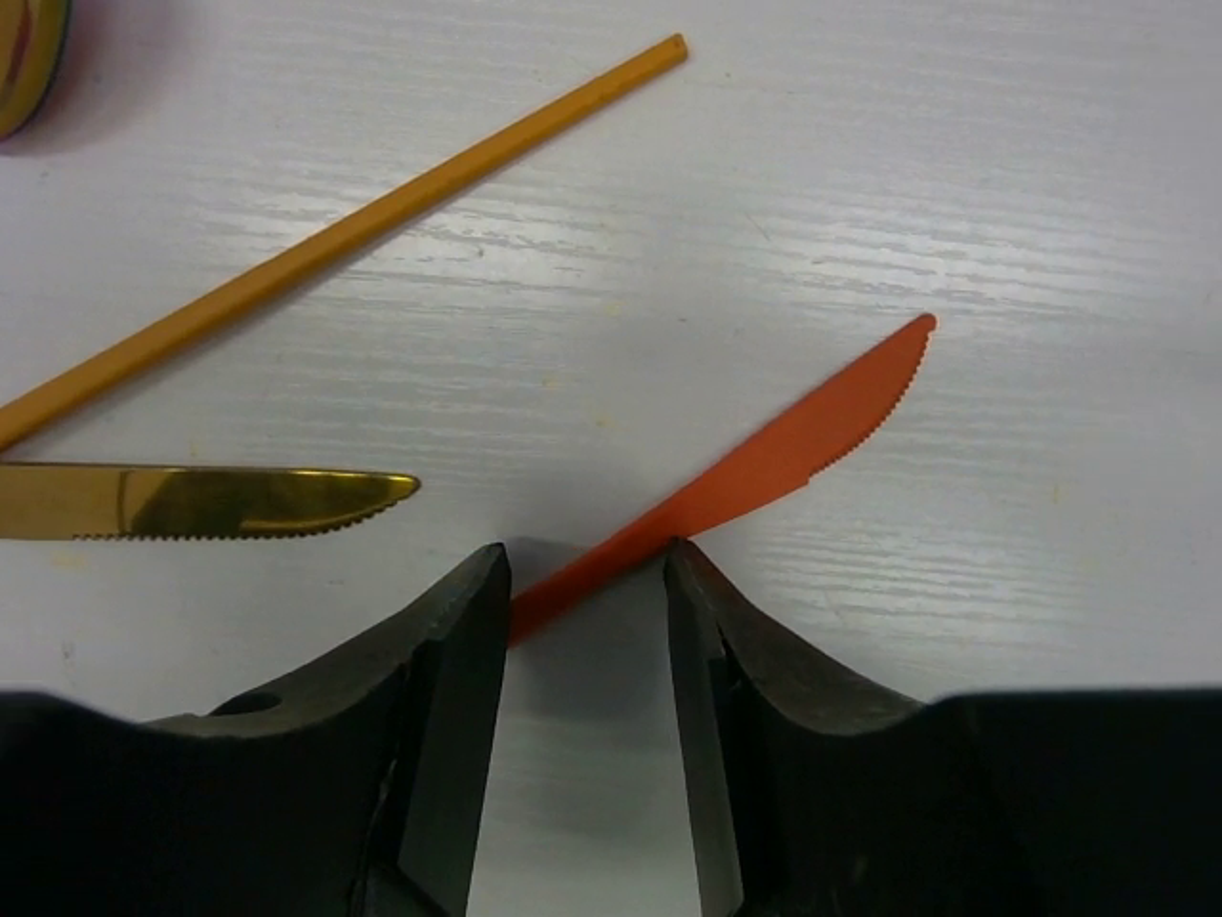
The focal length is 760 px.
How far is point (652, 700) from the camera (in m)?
0.155
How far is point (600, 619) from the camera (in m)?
0.153
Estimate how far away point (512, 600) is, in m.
0.152
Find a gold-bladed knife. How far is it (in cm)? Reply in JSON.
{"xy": [48, 501], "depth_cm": 14.9}
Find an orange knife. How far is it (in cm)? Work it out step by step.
Location: (837, 415)
Edge pixels: (713, 466), (745, 513)
Size in pixels = sqrt((745 - 713)^2 + (513 - 466)^2) = 57 px
Real size: about 1.1 cm
Distance = focal length * real size / size in pixels = 760 * 1.1 / 57 = 14.7 cm
